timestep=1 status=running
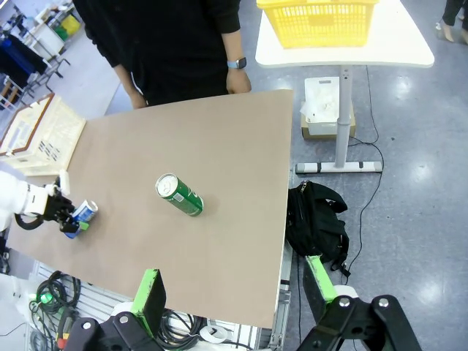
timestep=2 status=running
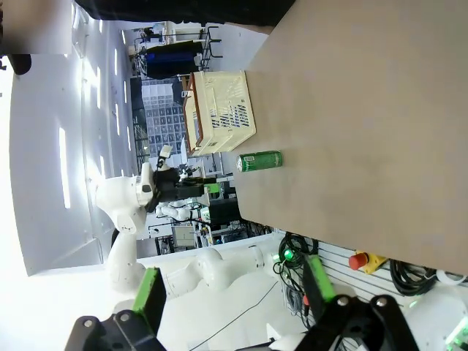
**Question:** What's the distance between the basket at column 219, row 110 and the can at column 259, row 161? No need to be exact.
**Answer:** ~295 mm

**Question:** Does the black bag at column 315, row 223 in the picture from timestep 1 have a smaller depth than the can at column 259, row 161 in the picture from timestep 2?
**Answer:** No

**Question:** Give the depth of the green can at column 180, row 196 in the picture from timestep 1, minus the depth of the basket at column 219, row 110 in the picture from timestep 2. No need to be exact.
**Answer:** -410 mm

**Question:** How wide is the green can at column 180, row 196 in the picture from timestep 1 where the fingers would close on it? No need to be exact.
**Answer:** ~50 mm

